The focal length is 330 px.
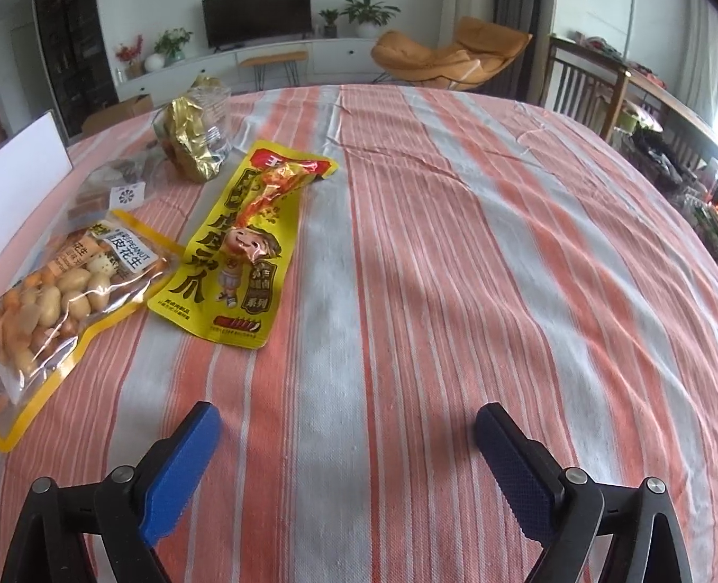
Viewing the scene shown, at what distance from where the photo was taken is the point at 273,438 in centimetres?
10.5

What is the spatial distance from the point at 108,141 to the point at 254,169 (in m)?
0.358

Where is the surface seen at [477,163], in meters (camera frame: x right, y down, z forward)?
(0.098, -0.106, 0.243)

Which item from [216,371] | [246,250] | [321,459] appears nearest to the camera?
[321,459]

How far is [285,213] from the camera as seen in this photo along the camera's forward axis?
0.596 ft

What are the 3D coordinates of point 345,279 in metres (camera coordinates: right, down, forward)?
(-0.006, -0.006, 0.154)

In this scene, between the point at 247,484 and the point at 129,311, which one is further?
the point at 129,311

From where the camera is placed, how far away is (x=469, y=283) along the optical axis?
155 millimetres

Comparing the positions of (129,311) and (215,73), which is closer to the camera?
(129,311)

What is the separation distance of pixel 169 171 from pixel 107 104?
127.14 inches

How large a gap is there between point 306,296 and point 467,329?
0.241 ft

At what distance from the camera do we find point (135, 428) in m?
0.101

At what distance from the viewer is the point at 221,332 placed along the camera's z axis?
0.134 meters

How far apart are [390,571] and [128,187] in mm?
267

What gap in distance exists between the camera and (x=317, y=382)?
0.120m

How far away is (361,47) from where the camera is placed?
1.983 metres

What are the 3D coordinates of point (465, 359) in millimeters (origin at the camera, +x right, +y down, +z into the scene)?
(44, 27, 128)

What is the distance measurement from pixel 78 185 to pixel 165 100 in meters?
2.760

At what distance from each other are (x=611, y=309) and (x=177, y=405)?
224 mm

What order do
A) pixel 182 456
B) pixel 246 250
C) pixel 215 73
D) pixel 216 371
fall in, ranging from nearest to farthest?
pixel 182 456
pixel 216 371
pixel 246 250
pixel 215 73

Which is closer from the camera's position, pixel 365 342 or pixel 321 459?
pixel 321 459

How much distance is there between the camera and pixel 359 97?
0.358 meters

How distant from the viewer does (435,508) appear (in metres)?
0.089
